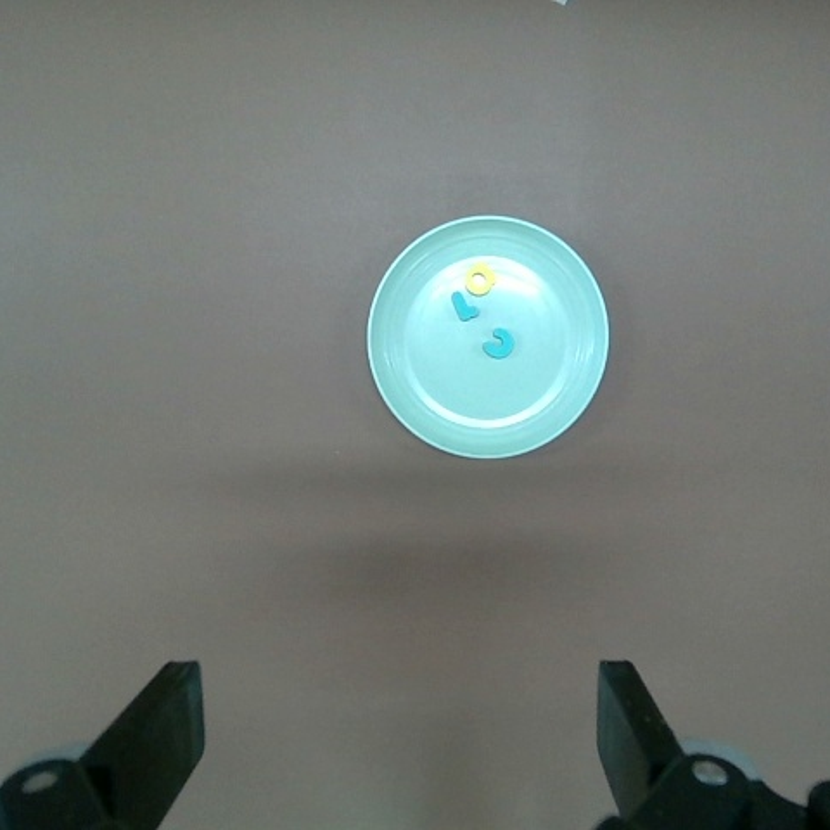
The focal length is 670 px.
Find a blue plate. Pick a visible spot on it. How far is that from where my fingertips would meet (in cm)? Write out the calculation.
Where the fingertips would meet: pixel (402, 675), depth ≈ 16.4 cm
Blue plate: pixel (486, 332), depth ≈ 56.4 cm
Ahead = object depth − fingertip depth = 56.4 − 16.4 = 40.0 cm
Right of the fingertips ≈ 4.6 cm
Down from the fingertips ≈ -13.8 cm
Straight-line distance = √(ahead² + right² + down²) = √(40.0² + 4.6² + (-13.8)²) = 42.6 cm
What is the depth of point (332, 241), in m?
0.56
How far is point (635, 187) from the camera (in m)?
0.55
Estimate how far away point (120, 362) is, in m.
0.57
